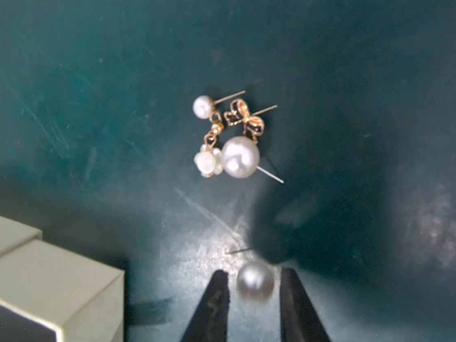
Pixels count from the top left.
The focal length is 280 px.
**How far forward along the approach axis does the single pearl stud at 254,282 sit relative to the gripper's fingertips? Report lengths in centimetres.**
Around 1.2 cm.

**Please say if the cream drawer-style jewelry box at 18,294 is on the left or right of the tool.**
Left.

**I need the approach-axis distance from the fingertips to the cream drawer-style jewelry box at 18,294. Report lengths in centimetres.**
Around 0.6 cm.

